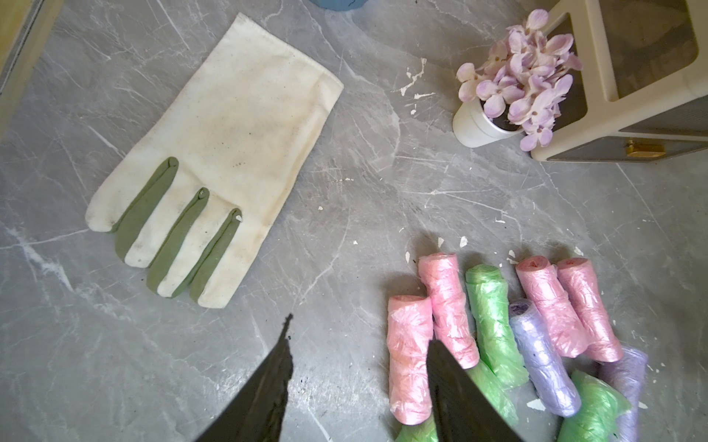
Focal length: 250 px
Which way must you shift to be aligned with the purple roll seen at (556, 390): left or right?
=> right
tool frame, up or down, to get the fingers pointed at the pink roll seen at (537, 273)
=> down
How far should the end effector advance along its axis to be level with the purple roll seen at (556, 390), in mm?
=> 87 mm
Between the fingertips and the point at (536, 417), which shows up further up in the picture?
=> the fingertips
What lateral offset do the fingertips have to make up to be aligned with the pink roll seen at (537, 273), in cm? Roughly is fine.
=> right 20 cm
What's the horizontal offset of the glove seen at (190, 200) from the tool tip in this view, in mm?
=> left 150 mm
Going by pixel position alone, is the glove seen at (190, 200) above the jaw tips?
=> yes
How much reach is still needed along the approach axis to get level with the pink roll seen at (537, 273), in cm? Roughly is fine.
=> 15 cm
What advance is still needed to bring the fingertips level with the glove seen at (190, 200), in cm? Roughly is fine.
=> 14 cm
